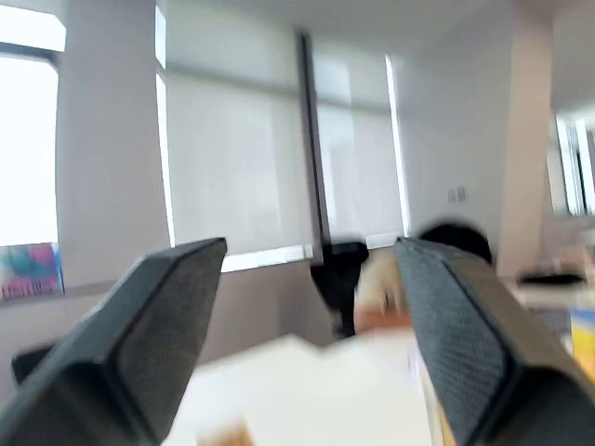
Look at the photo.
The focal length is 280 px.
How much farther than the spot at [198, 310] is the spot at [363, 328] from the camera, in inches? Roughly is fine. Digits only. 32
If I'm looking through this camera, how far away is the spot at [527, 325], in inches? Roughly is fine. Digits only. 2
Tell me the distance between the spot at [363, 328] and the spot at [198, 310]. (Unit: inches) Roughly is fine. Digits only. 35
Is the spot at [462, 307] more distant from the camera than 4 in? No
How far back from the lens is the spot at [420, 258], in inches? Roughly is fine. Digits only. 3
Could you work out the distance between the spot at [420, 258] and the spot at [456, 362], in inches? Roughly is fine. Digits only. 1
